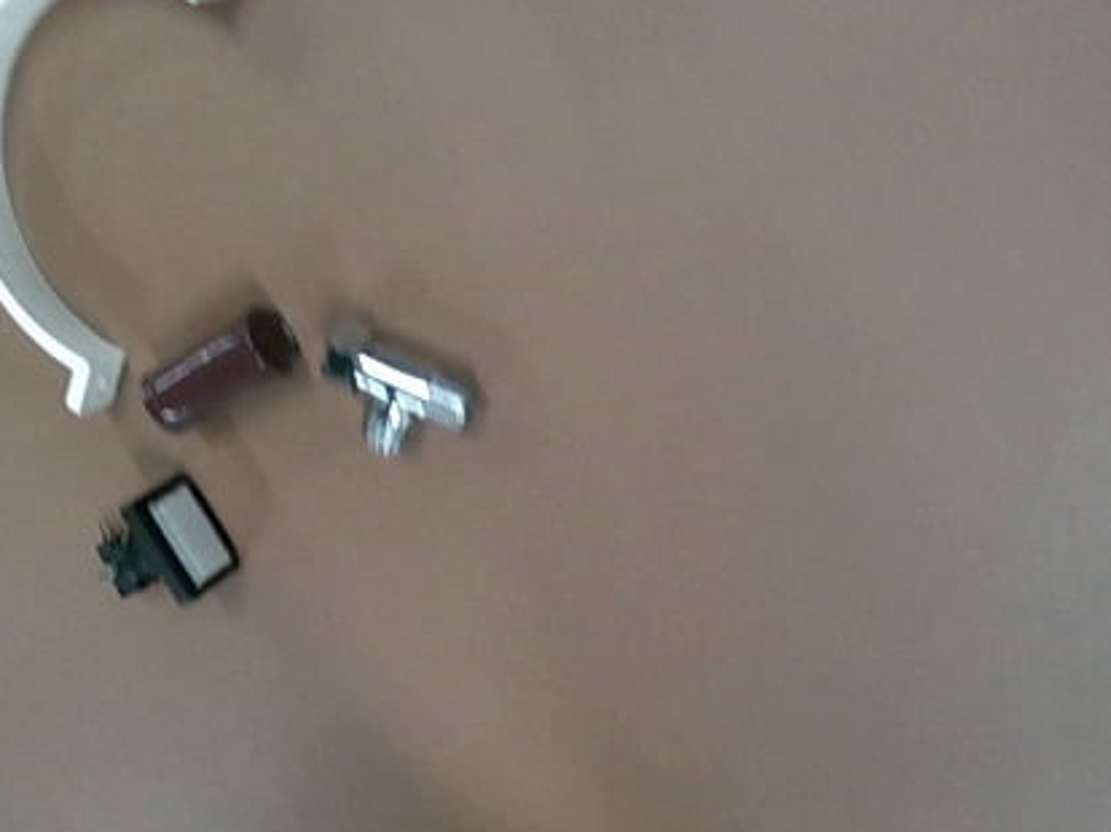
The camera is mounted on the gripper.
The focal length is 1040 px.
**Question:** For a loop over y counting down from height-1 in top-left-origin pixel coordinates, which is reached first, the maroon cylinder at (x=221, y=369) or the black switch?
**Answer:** The black switch.

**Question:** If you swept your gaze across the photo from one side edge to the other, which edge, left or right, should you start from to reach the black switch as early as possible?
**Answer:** Left.

